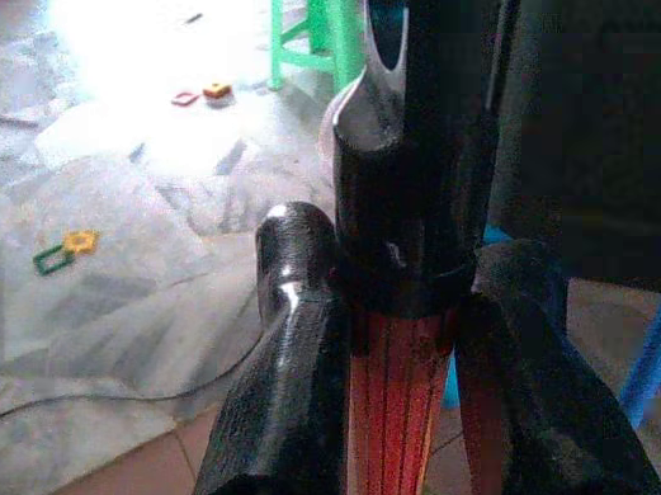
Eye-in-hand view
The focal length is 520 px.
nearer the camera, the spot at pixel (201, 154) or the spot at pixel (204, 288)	the spot at pixel (204, 288)
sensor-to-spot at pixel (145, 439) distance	86.5 cm
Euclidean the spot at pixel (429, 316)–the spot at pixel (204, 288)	103.3 cm
